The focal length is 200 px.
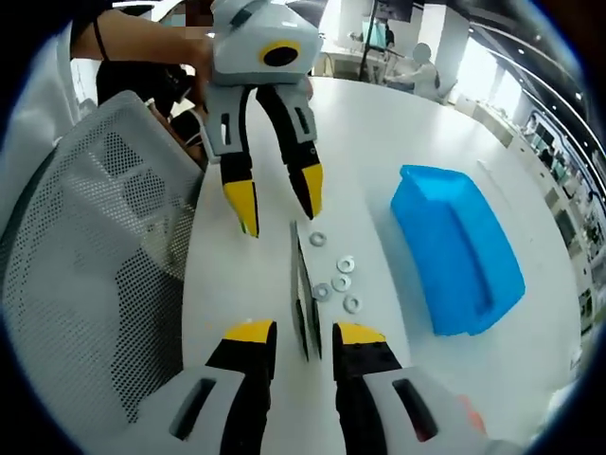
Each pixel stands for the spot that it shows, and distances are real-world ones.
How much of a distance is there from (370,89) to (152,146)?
624mm

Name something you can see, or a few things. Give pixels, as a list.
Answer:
- mesh chair (105, 238)

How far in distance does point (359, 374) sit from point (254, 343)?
0.048 meters

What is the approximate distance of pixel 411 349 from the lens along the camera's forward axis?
0.129 meters

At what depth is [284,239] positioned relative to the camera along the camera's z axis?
0.180 meters

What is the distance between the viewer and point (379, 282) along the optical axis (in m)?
0.162

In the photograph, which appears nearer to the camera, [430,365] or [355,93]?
[430,365]

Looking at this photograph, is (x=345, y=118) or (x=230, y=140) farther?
(x=345, y=118)

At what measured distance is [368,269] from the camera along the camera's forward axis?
0.168 m

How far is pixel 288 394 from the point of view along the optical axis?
108 mm

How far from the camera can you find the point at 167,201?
18.4 cm

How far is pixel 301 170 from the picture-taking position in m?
0.159

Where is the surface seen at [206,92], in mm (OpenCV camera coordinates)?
(-75, -107, 113)

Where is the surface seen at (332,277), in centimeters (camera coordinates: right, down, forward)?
(2.3, 3.7, 16.3)

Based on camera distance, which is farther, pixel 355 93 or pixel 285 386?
pixel 355 93

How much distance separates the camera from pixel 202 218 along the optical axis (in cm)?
18.5

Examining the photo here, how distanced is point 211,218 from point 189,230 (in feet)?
0.140

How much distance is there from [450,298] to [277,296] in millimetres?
139
